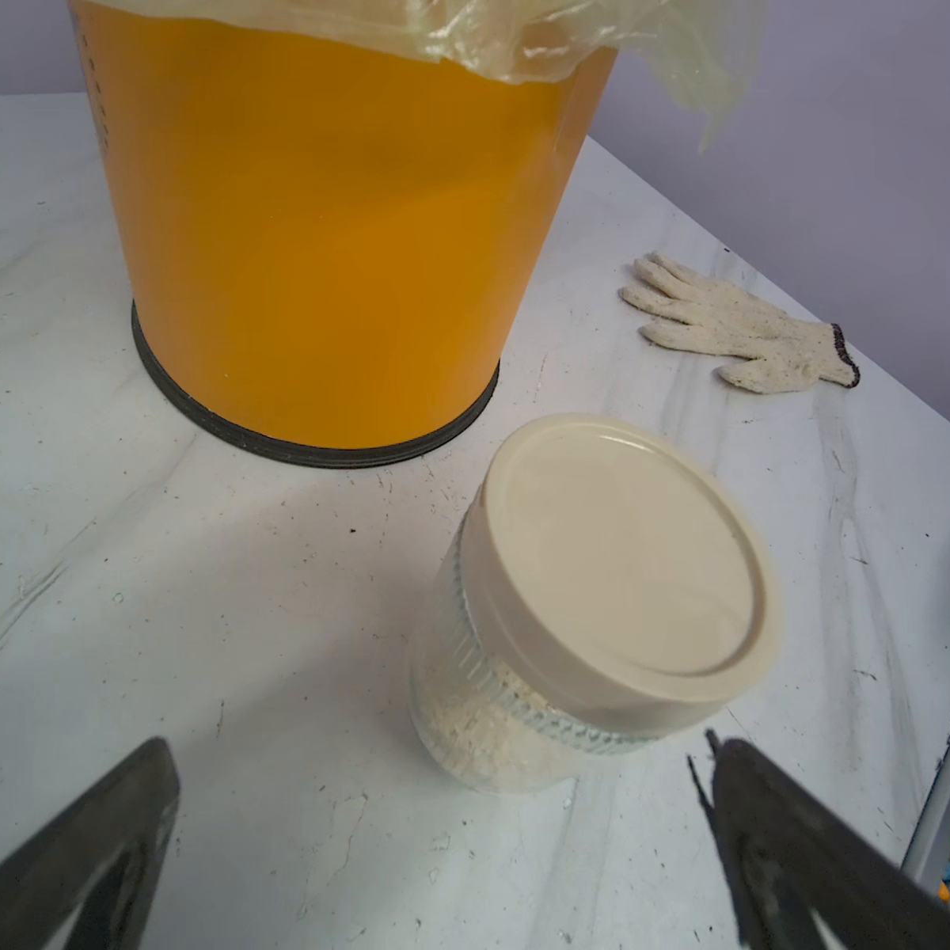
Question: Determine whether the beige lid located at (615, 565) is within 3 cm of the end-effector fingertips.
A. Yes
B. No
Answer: B. No

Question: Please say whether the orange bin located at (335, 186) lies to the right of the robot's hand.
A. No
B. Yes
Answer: A. No

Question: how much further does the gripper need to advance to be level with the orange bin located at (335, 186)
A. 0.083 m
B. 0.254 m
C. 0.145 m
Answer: C. 0.145 m

